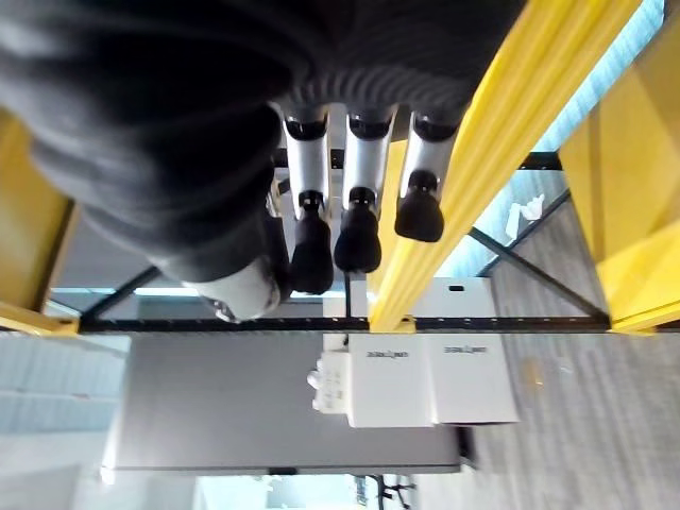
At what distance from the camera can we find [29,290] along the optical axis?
580 millimetres

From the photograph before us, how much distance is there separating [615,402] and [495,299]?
0.61 meters

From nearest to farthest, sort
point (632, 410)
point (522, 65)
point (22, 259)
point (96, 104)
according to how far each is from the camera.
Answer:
point (96, 104), point (522, 65), point (22, 259), point (632, 410)

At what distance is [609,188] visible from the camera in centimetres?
64.8

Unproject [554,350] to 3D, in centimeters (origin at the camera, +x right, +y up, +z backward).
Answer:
(77.7, -26.5, -113.0)

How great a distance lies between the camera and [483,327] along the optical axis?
65.4 cm

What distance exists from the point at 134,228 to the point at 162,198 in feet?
0.04

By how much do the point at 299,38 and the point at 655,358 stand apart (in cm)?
106.8

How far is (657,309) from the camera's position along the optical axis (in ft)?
1.83

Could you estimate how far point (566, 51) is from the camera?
0.490 feet

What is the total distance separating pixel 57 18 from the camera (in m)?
0.04

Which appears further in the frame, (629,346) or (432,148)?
(629,346)

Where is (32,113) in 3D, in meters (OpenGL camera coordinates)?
(-0.045, 0.025, -0.052)

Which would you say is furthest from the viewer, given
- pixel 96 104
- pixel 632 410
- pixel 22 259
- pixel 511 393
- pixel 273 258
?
pixel 511 393

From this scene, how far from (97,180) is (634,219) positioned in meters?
0.80

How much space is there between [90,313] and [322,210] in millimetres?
643

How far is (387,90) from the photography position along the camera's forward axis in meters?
0.08

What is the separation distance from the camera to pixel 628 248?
1.984 feet

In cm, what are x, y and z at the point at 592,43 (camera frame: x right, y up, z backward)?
(11.8, 10.0, -14.5)

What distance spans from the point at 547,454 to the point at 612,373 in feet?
1.48

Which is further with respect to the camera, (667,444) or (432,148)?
(667,444)

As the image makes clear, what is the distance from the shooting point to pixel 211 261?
2.89 inches

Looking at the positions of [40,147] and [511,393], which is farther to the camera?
[511,393]
